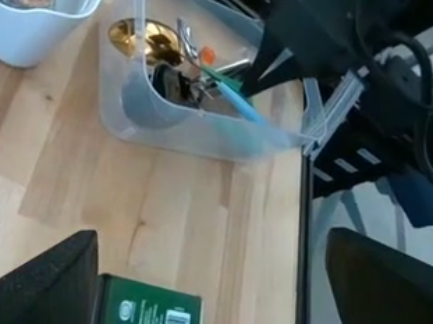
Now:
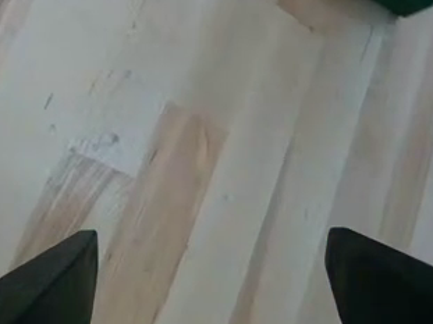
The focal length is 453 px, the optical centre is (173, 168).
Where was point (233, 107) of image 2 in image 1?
out of view
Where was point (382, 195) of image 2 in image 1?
out of view
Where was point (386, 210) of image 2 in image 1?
out of view
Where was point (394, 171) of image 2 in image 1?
out of view
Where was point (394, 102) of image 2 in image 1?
out of view
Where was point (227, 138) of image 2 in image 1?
out of view
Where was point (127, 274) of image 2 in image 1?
out of view
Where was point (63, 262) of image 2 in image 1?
on the gripper
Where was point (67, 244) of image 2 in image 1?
on the gripper
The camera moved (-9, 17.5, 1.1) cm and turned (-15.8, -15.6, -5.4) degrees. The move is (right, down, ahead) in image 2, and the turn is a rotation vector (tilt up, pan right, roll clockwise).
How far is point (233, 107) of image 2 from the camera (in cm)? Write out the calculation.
In image 1: out of view, so can't triangulate
Depth by eye ≈ 27.7 cm
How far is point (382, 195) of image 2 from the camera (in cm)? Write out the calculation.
In image 1: out of view, so can't triangulate
Depth by eye ≈ 31.9 cm
